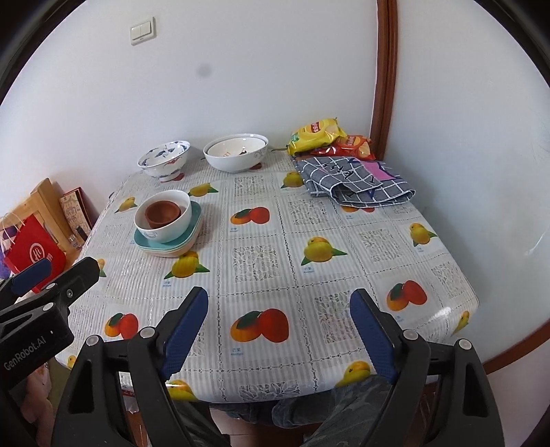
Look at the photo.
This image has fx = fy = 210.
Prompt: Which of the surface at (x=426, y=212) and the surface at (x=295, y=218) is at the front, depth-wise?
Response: The surface at (x=295, y=218).

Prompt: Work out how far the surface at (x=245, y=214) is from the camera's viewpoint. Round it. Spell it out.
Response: Eighteen inches.

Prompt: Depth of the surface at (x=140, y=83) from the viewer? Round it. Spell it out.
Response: Eighteen inches.

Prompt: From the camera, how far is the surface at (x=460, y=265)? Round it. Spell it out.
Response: Seventeen inches.

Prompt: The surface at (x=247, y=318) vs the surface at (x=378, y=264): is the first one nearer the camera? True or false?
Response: True.

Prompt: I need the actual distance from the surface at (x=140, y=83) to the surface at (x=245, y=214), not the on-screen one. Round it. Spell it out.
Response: Twenty-four inches.

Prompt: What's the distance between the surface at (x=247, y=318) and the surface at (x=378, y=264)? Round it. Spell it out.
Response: Ten inches.

